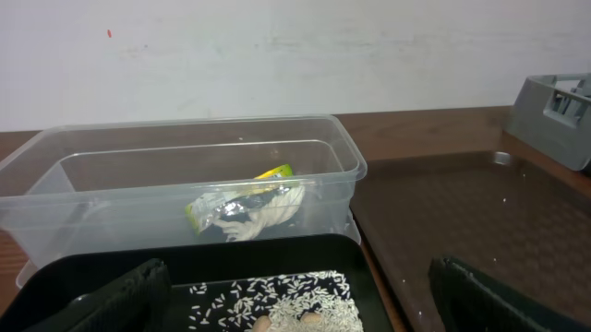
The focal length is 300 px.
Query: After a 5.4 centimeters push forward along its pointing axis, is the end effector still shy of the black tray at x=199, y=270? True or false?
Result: true
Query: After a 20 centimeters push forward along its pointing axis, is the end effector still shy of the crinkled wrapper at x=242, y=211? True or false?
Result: false
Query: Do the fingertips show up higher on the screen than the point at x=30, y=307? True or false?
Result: true
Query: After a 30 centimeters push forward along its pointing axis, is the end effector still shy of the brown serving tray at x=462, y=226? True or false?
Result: false
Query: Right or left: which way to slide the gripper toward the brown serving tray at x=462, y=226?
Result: right
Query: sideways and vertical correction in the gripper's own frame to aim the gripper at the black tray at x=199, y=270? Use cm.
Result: left: 8.6, then down: 12.7
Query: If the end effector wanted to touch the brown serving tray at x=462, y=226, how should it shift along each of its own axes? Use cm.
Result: right: 18.7, then down: 13.8, then forward: 20.5
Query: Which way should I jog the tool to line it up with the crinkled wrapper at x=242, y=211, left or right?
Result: left
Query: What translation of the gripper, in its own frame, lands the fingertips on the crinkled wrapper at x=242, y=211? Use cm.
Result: left: 4.7, then down: 7.5, then forward: 14.2
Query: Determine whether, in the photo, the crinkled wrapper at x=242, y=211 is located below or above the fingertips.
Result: above
